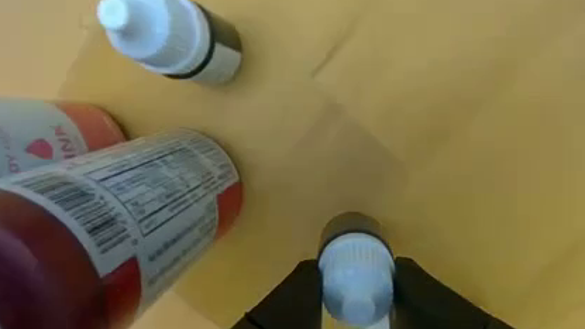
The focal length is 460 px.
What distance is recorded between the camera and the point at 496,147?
119 millimetres

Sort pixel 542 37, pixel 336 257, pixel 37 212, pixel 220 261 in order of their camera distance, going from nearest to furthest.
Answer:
pixel 37 212, pixel 336 257, pixel 542 37, pixel 220 261

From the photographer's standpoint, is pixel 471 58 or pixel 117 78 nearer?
pixel 471 58

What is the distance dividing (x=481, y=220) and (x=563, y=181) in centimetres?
2.3

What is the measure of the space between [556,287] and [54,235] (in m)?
0.121

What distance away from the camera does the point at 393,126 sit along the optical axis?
124 millimetres

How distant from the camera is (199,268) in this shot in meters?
0.141

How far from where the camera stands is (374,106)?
0.409ft

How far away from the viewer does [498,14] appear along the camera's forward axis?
11.6 cm

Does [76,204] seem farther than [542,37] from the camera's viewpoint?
No

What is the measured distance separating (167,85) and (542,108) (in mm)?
103

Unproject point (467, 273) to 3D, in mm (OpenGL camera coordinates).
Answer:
(49, -30, -123)

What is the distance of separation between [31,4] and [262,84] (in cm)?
7.6

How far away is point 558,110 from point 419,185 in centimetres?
4.0

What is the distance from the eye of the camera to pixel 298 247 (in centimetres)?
13.3

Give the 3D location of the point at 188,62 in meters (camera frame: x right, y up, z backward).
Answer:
(-0.023, 0.022, -0.103)

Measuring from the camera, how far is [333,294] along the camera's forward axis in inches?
3.43

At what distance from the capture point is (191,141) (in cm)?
12.4

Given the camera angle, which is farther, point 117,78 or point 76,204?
point 117,78

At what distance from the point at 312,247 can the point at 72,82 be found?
0.088 m

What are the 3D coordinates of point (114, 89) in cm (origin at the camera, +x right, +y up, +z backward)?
(-5.3, 2.2, -14.2)

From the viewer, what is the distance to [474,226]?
0.122 m

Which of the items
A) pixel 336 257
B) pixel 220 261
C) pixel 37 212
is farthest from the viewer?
pixel 220 261
